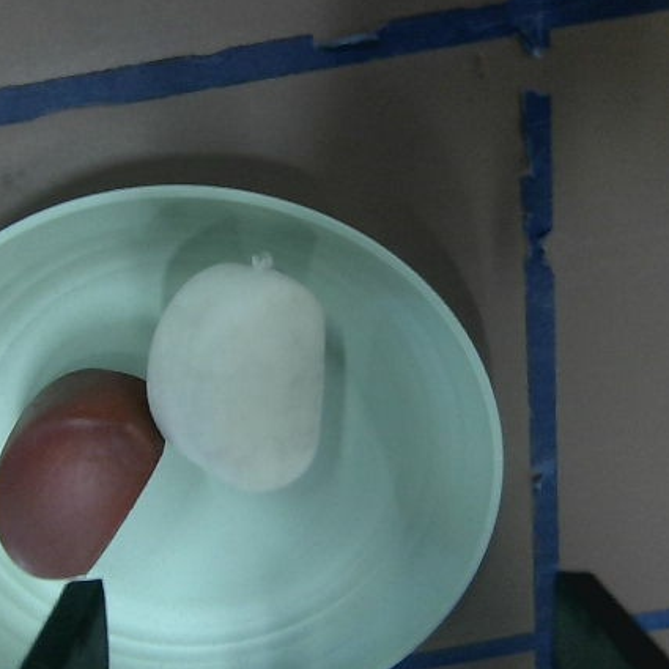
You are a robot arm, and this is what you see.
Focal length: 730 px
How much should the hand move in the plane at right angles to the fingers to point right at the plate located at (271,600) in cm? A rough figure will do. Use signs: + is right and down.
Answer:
(-1, 5)
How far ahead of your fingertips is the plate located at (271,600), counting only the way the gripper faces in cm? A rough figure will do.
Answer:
11
